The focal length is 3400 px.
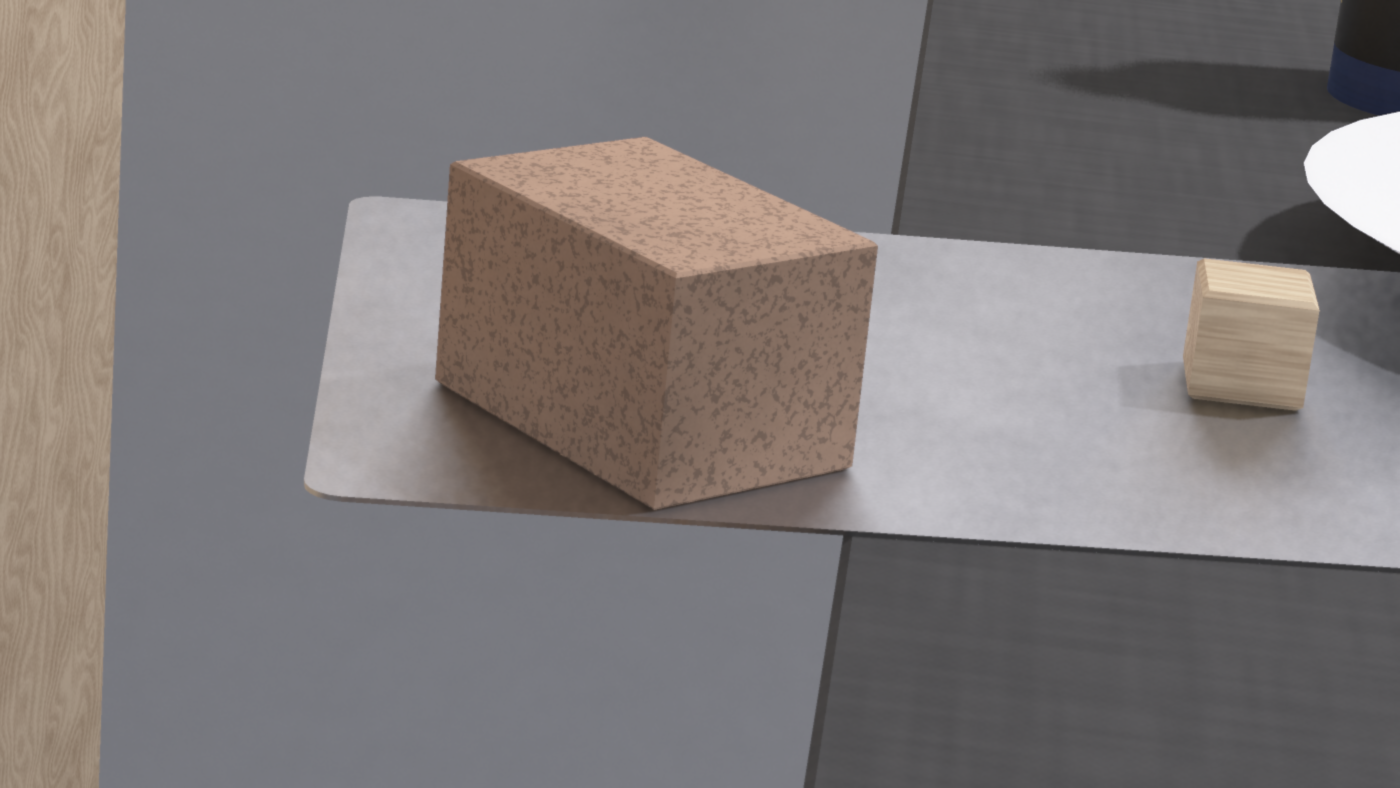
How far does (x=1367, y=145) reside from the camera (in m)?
0.933

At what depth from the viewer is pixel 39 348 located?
124.2 cm

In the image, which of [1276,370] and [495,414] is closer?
[495,414]

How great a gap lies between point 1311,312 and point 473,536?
1.738m

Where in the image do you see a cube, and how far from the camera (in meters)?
(1250, 334), 0.781 meters

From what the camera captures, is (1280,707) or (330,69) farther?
(330,69)

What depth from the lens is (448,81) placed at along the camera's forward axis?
3619 millimetres

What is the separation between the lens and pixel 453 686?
2247 millimetres

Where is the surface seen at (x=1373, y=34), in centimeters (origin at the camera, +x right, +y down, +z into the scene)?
(20.7, -11.0, 104.4)

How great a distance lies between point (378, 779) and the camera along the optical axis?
2114mm

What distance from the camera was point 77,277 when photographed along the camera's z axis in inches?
50.57

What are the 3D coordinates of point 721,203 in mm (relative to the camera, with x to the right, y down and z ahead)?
(5, -41, 724)

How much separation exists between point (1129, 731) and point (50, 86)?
0.689m

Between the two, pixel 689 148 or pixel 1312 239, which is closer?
pixel 1312 239

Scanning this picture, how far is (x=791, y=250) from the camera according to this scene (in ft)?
2.291

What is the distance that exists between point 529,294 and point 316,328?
7.110 ft

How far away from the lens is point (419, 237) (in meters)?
0.847

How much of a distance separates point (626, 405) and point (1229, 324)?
16.1 centimetres
